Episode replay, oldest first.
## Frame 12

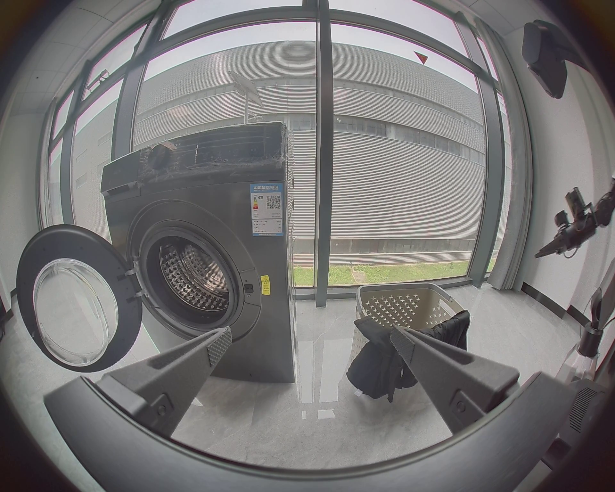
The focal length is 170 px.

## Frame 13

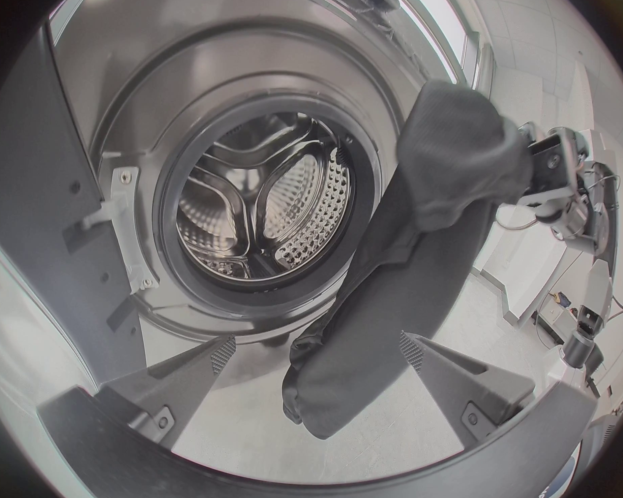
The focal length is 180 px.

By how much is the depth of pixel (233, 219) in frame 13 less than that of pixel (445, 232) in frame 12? 59.0 cm
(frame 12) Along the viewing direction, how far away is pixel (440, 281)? 117.2 cm
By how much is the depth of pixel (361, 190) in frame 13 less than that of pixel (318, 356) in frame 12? 39.9 cm
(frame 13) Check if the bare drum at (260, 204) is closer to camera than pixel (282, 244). yes
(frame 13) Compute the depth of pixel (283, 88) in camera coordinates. 12.4 cm
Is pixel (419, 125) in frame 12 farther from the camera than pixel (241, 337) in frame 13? yes
